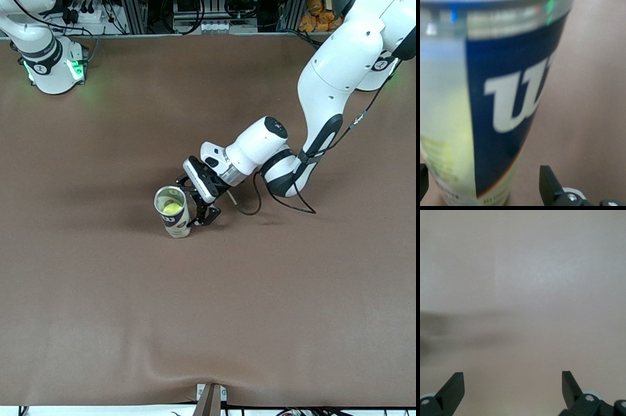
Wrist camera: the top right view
Do you know how far the fingertips are from the can at x=480, y=108? No need to be exact. Spell it out.
=> ten centimetres
